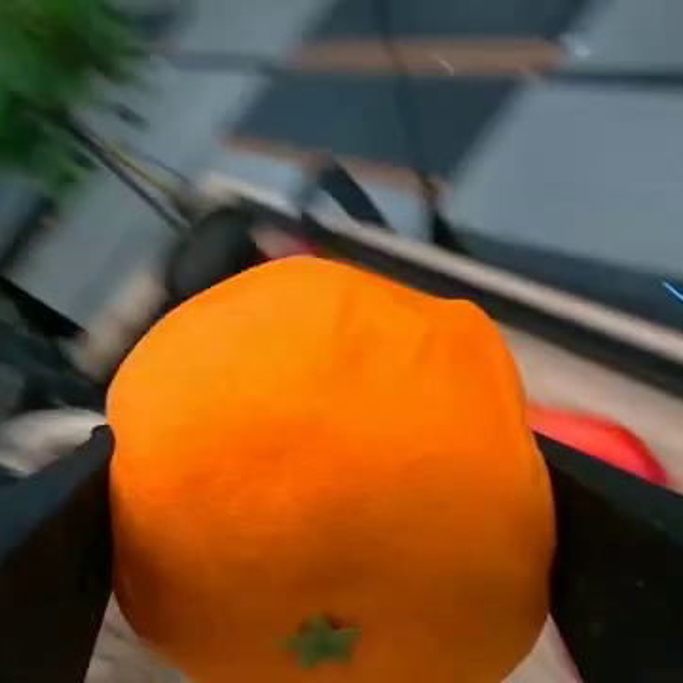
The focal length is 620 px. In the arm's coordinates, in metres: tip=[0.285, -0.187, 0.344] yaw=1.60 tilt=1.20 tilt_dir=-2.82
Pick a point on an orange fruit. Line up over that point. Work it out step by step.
Orange fruit: at (332, 505)
Where the gripper would land: (325, 450)
Gap right in the image ≈ 0.012 m
Gap up in the image ≈ -0.023 m
Image right, in the arm's axes = (cos(yaw), sin(yaw)) = (cos(1.60), sin(1.60)) = (-0.029, 1.000)
Image up, in the arm's axes = (-sin(yaw), cos(yaw)) = (-1.000, -0.029)
Move = gap right × image right + gap up × image up = 0.012 × (-0.029, 1.000) + (-0.023) × (-1.000, -0.029) = (0.023, 0.013) m
Goal = tip + move = (0.285, -0.187) + (0.023, 0.013) = (0.308, -0.174) m
Distance to move = √(0.023² + 0.013²) = 0.026 m
Lined up already (within 0.02 m)? 0.026 ≥ 0.02, so no
